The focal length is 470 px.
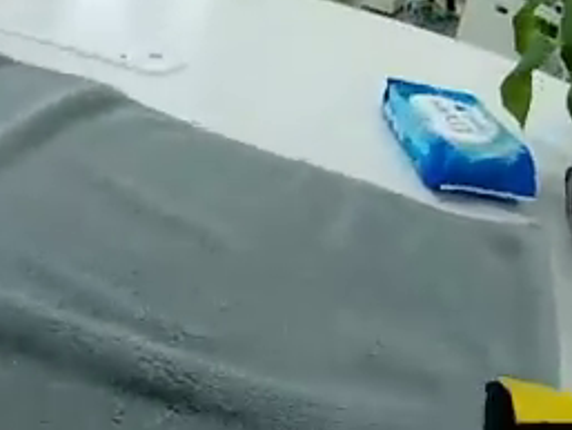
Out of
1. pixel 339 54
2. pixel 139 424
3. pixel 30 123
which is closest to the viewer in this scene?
pixel 139 424

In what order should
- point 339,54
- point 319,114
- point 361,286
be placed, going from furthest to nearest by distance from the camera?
point 339,54
point 319,114
point 361,286

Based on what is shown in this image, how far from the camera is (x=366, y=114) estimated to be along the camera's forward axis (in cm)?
47.1

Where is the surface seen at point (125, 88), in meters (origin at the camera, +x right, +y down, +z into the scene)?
(-0.152, -0.120, 0.417)

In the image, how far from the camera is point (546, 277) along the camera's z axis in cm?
30.7

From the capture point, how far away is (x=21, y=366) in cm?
17.8

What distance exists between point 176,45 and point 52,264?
38.7 centimetres

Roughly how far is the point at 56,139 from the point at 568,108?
40.6 centimetres

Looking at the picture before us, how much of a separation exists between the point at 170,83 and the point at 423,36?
1.909ft

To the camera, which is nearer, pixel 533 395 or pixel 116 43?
pixel 533 395

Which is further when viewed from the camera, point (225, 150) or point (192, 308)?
point (225, 150)

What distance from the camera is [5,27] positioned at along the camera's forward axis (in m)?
0.50

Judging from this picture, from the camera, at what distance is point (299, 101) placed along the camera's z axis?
463 mm

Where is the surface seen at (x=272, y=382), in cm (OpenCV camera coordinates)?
(-0.4, 7.7, 20.7)

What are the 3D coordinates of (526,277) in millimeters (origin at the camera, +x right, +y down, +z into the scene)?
(172, 48, 303)

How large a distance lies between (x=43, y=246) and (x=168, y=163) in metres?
0.12

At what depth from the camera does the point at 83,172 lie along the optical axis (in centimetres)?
30.0

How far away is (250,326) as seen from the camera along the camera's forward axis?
0.760ft

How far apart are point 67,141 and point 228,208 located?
13.9 centimetres

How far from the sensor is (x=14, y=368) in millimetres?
176

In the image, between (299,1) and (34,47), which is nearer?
(34,47)

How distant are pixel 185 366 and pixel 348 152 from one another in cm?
24.8

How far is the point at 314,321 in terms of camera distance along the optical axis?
0.24 metres
